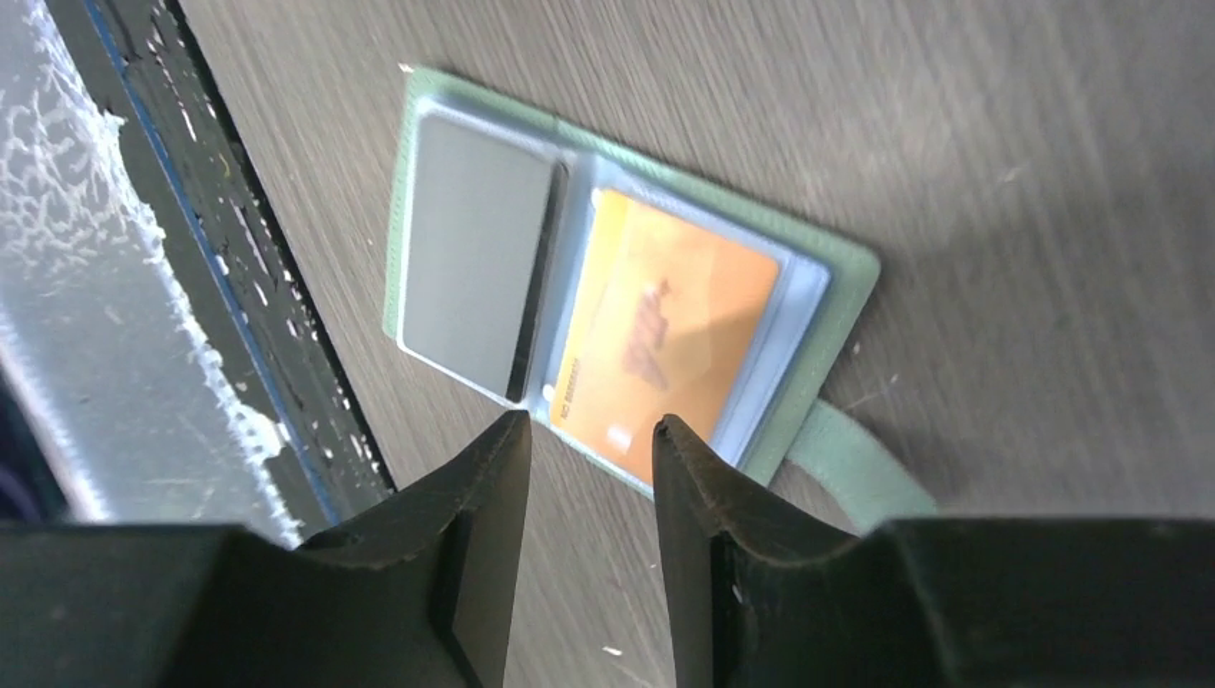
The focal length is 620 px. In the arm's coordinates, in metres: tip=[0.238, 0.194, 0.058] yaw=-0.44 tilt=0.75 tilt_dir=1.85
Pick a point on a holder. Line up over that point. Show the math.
Holder: pixel (788, 407)
Going straight down, the gripper lands at: (661, 374)
Offset right in the image ≈ 0.036 m
Offset up in the image ≈ -0.004 m
Image right, in the arm's axes = (cos(yaw), sin(yaw)) = (cos(-0.44), sin(-0.44)) = (0.905, -0.426)
Image up, in the arm's axes = (-sin(yaw), cos(yaw)) = (0.426, 0.905)
Move = offset right × image right + offset up × image up = 0.036 × (0.905, -0.426) + (-0.004) × (0.426, 0.905) = (0.031, -0.019) m
Target = tip + move = (0.238, 0.194) + (0.031, -0.019) = (0.269, 0.175) m
Length of the move = √(0.031² + (-0.019)²) = 0.036 m
Lined up before the move (within 0.02 m)? 0.036 ≥ 0.02, so no
